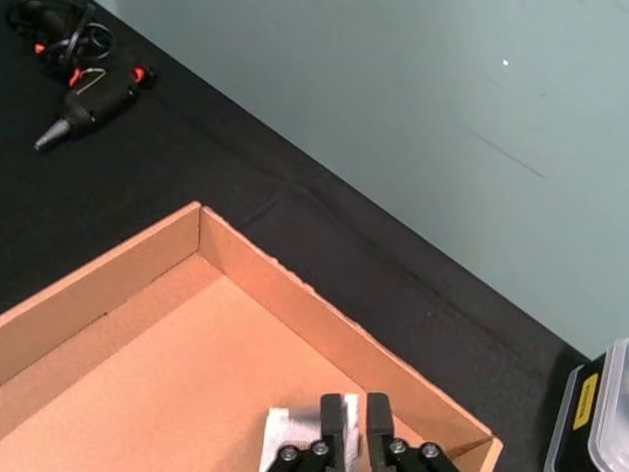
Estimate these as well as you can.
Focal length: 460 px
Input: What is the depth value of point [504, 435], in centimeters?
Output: Approx. 25.7 centimeters
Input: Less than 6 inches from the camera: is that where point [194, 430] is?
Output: Nope
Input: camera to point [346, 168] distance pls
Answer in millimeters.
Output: Approx. 725 millimeters
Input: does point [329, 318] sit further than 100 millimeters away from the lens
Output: Yep
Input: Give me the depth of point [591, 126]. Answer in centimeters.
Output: Approx. 47.7 centimeters
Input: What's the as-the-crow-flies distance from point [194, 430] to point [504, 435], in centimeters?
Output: Approx. 17.1 centimeters
